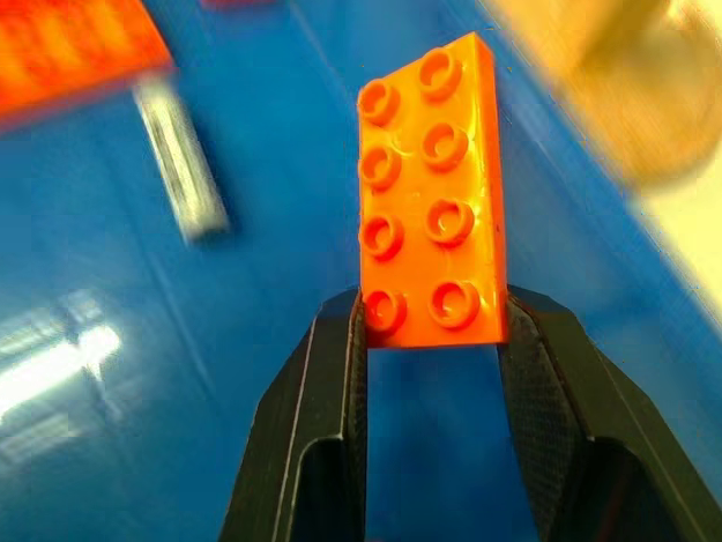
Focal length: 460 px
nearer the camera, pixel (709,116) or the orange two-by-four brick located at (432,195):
the orange two-by-four brick located at (432,195)
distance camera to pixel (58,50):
6 inches
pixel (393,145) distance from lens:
4 inches
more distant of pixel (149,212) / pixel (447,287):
pixel (149,212)
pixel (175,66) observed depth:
6 inches
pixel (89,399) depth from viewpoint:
5 inches
